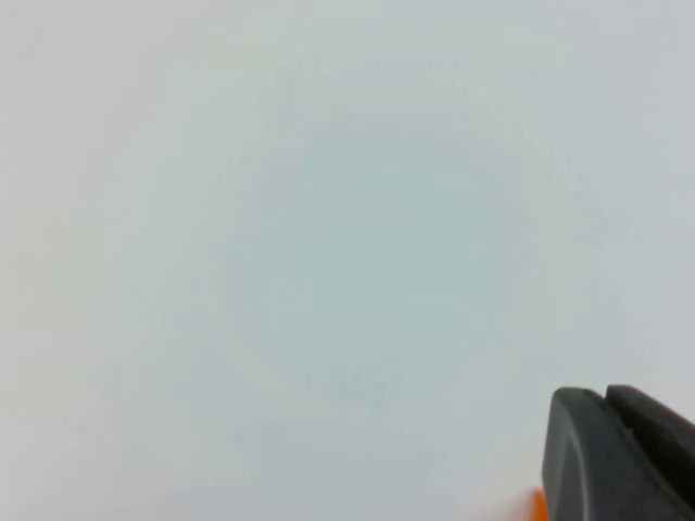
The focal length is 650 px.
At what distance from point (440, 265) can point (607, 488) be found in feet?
1.082

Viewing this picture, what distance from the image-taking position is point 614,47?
403 mm

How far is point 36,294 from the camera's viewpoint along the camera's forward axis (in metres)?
0.398

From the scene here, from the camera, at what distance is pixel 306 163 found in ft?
1.310

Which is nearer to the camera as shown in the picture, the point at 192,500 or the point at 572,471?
the point at 572,471

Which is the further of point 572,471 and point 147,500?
point 147,500

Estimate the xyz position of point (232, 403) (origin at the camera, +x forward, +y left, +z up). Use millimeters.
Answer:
(405, 68, -83)

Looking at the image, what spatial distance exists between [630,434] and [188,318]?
33.7 centimetres

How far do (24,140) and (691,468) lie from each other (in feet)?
1.314

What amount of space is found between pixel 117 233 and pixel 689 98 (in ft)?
1.175

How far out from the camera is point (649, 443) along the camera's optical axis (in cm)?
9.2

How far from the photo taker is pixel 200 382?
403 millimetres

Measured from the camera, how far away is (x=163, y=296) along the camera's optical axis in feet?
1.311

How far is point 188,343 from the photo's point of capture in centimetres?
40.2

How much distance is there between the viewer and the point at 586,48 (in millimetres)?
402

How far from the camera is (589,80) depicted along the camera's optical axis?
1.324 ft

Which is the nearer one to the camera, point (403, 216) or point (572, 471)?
point (572, 471)

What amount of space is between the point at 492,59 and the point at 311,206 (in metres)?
0.142

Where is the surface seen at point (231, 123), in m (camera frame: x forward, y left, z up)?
(0.396, 0.067, 0.088)

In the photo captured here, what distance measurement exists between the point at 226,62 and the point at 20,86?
0.122m

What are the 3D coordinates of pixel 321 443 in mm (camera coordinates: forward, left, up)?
(408, 13, -108)
